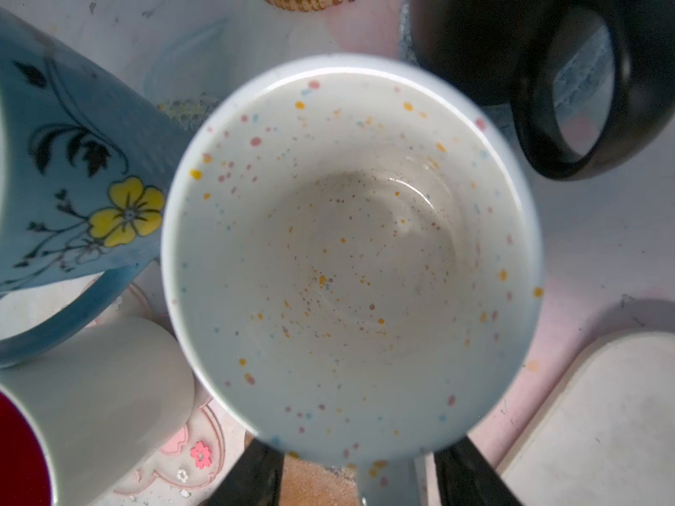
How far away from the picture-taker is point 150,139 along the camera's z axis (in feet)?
0.357

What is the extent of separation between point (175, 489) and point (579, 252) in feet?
0.988

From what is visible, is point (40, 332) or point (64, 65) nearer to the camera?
point (64, 65)

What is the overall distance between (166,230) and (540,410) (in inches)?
7.41

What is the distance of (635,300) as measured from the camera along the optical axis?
132 millimetres

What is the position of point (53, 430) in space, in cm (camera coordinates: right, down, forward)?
(-11.3, 6.7, 11.8)

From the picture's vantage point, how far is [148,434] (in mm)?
160

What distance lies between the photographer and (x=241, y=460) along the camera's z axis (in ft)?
0.240

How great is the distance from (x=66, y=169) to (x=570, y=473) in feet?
0.813

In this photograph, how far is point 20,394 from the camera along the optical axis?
4.71 inches

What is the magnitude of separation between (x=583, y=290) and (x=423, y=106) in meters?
0.141

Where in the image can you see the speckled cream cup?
[351, 245]

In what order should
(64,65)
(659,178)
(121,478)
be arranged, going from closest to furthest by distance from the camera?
(64,65) < (659,178) < (121,478)

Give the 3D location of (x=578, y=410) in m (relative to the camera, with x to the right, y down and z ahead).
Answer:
(0.128, 0.079, 0.140)

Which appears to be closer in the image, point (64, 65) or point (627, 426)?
point (64, 65)

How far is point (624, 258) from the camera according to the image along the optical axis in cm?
13.3

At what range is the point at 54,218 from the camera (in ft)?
0.276

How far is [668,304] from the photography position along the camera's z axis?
12.9cm
